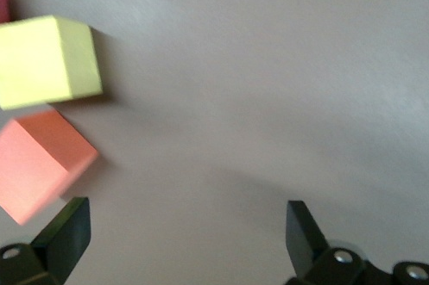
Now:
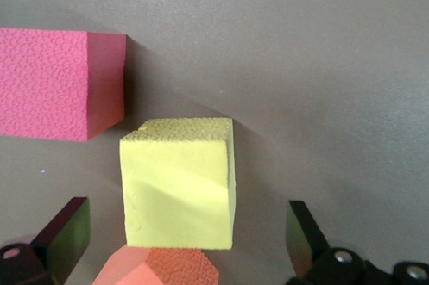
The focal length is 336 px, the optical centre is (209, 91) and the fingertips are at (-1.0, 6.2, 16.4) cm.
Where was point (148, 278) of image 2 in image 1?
[18, 131]
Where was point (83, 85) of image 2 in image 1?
out of view
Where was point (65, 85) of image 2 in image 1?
out of view
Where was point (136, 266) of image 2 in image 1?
[10, 124]
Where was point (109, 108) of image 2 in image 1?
out of view
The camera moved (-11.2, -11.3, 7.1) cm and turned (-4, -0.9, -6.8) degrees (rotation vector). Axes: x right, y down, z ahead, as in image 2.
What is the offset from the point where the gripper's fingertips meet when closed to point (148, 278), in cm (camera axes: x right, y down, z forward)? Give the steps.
In image 1: (18, 131)
Lens distortion: small
Without the rotation = (18, 131) rotated by (4, 0.9, 6.8) degrees = (24, 85)
Shift in y = 85 - 278 = -193 px
Pixels from centre = 85 - 91 = -6 px
Depth = (focal length * move down - pixels from centre * move ahead) / shift = (336 * (-11.3) - (-6) * 7.1) / (-193) = (-3796.8 - (-42.6)) / (-193) = -3754.2 / (-193) = 19.5 cm
Right of the camera ≈ -3.6 cm
Down from the camera ≈ 11.0 cm
From the fingertips = (right, down, depth) - fingertips = (-3.6, 11.0, 19.5) - (-1.0, 6.2, 16.4) = (-2.6, 4.8, 3.1) cm
Would the fingertips close on that exact spot? no
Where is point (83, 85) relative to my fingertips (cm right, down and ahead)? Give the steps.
In image 1: out of view, so can't triangulate
Depth by eye ≈ 18.1 cm
Right of the camera = (x - centre x) * depth / focal length = (83 - 209) * 18.1 / 336 = -6.8 cm
Down from the camera = (y - centre y) * depth / focal length = (85 - 91) * 18.1 / 336 = -0.3 cm
From the fingertips = (right, down, depth) - fingertips = (-6.8, -0.3, 18.1) - (-1.0, 6.2, 16.4) = (-5.8, -6.5, 1.7) cm
Would the fingertips close on that exact spot? no
